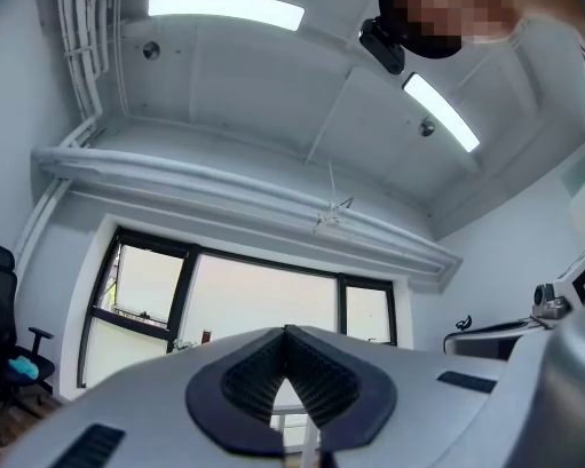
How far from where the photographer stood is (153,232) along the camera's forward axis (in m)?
1.43

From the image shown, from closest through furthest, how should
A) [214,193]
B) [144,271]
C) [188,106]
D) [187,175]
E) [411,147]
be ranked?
[187,175], [214,193], [144,271], [188,106], [411,147]

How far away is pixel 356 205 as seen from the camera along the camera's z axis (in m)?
2.15

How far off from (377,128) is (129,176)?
2691mm

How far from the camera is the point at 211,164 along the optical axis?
1.65 m

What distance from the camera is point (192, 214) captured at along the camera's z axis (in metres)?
1.46

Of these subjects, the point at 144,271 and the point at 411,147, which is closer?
the point at 144,271

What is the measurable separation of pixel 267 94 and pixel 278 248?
5.684 feet

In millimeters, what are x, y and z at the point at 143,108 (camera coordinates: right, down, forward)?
(-1934, -1721, 1552)

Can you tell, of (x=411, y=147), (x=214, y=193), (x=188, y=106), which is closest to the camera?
(x=214, y=193)

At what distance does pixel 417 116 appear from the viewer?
169.0cm

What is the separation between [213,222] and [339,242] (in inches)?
52.83

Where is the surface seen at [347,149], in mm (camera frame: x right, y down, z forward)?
(755, -1161, 2210)

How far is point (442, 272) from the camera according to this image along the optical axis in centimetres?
241.2

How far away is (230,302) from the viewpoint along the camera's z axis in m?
1.53

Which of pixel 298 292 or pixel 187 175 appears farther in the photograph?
pixel 298 292

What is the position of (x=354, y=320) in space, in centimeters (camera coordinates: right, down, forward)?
(74.4, 102.4, 185.9)

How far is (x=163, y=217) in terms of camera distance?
4.385ft

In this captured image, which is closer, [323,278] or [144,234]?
[144,234]

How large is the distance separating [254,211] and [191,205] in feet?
2.05

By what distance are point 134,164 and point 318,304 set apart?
2.15m

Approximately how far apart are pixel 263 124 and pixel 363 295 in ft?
8.21

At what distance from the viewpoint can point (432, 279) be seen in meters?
2.33
